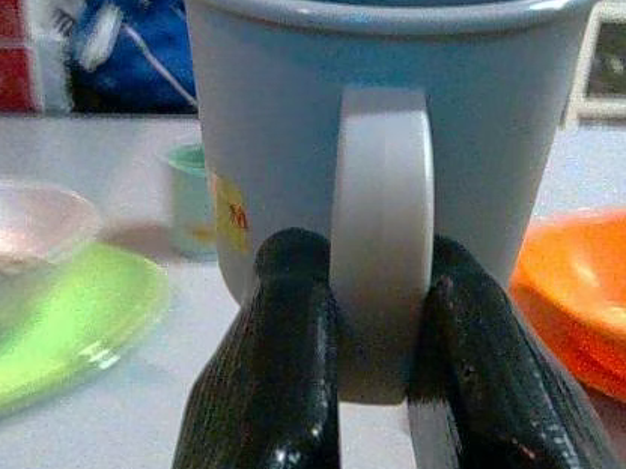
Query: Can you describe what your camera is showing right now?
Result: Two black gripper fingers are on either side of the handle of a pale mug, on a white surface with colourful dishes and a small greenish cup around it.
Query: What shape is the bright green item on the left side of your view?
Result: It looks round and shallow, with a curved edge like a plate.
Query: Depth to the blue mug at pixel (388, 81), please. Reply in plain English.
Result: In camera coordinates, the blue mug at pixel (388, 81) has a depth of 84 millimetres.
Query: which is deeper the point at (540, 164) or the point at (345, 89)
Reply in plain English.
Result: Comparing the point at (345, 89) and the point at (540, 164), the more distant object is the point at (540, 164).
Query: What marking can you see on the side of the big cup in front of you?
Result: A yellow patch with reddish marks
